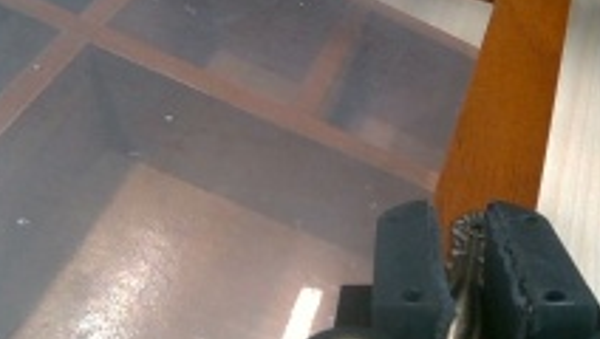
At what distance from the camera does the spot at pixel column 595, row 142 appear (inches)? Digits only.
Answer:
11.1
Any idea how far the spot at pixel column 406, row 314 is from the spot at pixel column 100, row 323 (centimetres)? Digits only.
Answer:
9.8
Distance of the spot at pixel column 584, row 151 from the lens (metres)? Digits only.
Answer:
0.277
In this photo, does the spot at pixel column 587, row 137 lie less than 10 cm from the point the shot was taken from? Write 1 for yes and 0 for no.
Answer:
0
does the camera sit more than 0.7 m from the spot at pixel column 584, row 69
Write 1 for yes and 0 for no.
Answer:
0
